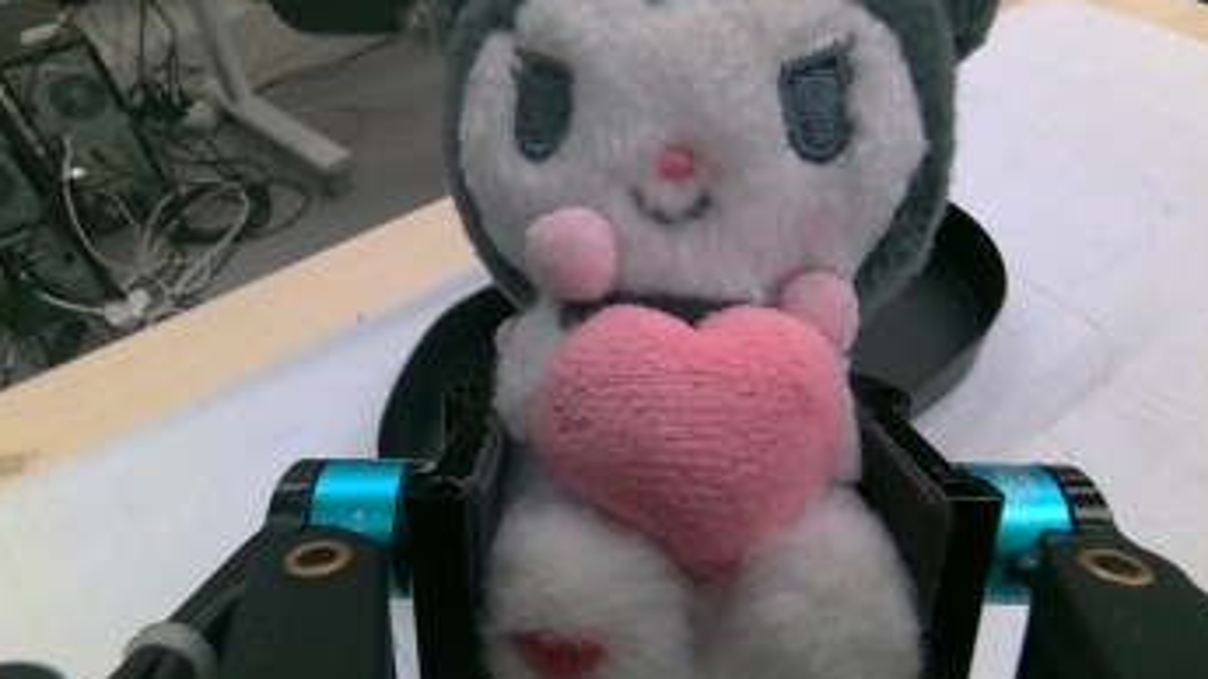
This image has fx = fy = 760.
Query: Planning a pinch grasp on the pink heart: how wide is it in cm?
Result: 3.0
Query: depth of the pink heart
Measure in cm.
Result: 7.1
